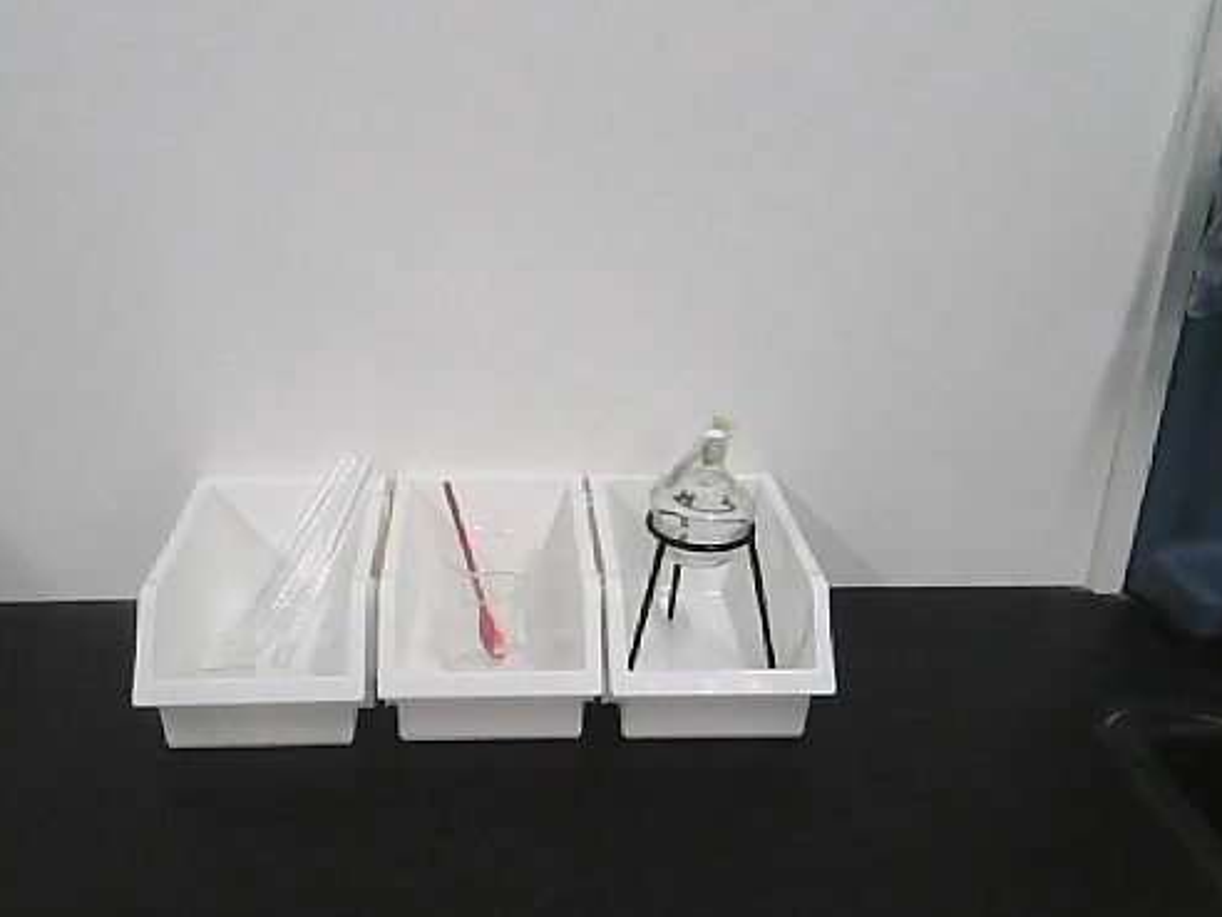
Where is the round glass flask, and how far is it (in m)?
(704, 510), 0.915 m
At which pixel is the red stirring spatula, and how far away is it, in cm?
(493, 629), 95.9 cm
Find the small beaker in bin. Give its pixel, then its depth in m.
(460, 639), 0.970 m
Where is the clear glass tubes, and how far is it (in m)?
(356, 488), 0.989 m
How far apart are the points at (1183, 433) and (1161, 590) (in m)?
0.128
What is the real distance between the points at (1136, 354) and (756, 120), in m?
0.369
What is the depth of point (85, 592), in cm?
104.9
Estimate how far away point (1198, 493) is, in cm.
101.2
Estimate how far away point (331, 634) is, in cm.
99.3
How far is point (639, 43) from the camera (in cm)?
88.1
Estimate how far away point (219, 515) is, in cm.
99.9
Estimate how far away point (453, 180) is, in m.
0.918
